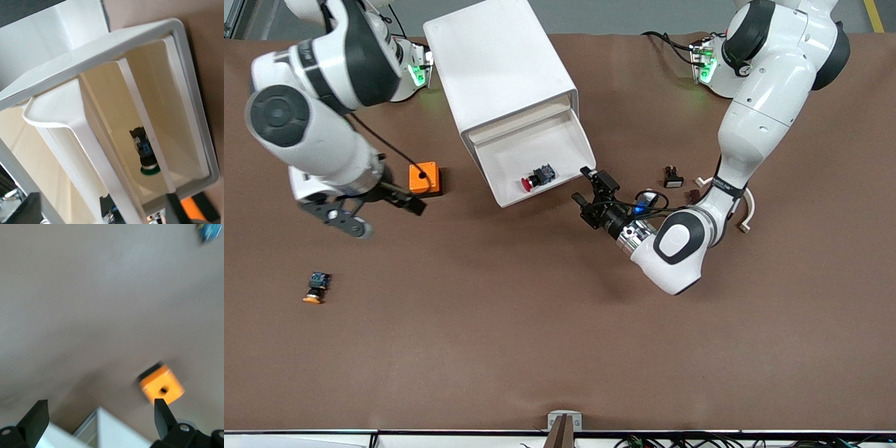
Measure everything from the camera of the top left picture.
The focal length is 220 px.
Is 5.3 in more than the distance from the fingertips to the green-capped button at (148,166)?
no
